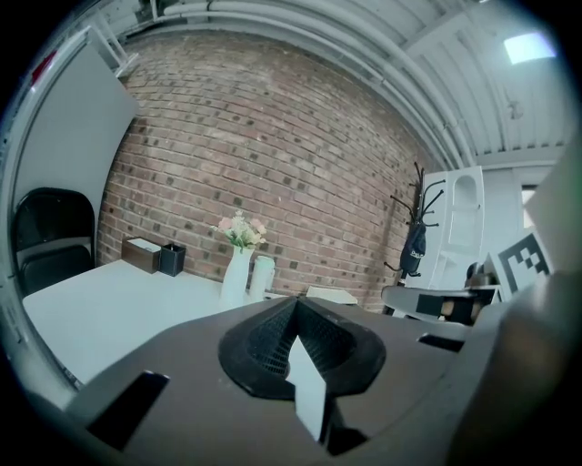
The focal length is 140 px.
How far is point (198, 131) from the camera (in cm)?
51.3
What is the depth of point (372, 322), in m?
0.064
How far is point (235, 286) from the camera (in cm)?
47.6
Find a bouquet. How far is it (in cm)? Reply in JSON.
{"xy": [243, 233], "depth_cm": 42.6}
